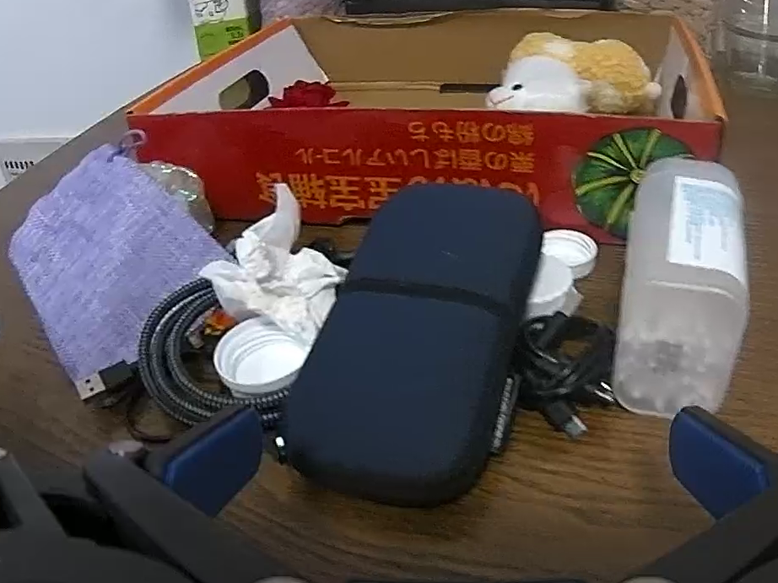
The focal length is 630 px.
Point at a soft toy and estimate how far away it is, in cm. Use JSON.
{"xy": [575, 75], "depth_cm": 39.3}
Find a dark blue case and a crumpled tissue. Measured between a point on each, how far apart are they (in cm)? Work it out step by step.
Dark blue case: pixel (420, 345), depth ≈ 21.1 cm
Crumpled tissue: pixel (277, 273), depth ≈ 24.1 cm
Difference in the image plane ≈ 6.4 cm
Depth difference = 24.1 - 21.1 = 3.0 cm
Distance = √(difference in the image plane² + depth difference²) = √(6.4² + 3.0²) = 7.1 cm
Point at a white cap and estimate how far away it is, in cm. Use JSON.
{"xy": [260, 359], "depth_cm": 23.7}
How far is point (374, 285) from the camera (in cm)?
23.3
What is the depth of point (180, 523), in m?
0.067
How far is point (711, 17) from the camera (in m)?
0.513
